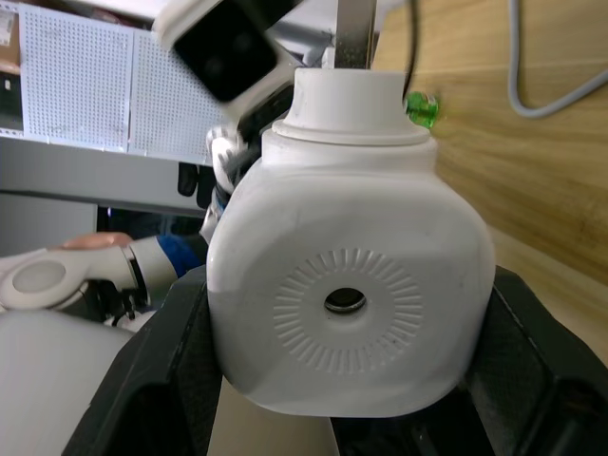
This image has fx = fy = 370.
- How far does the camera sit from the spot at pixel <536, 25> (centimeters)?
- around 30.1 centimeters
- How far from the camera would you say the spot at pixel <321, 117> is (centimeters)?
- around 7.1 centimeters
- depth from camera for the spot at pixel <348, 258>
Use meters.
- around 0.071 meters
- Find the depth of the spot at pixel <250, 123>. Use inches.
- around 7.1 inches
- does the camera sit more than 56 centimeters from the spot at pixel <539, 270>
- no
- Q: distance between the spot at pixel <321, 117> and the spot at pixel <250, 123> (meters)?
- around 0.116 meters
